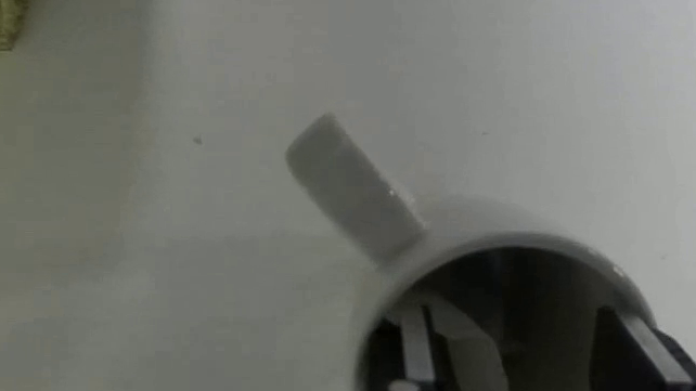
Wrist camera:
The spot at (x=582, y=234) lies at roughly 27.1 cm from the camera.
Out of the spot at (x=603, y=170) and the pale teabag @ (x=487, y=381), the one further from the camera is the spot at (x=603, y=170).
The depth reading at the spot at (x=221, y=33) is 25.7 cm.
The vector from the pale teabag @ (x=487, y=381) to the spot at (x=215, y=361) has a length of 12.4 cm.
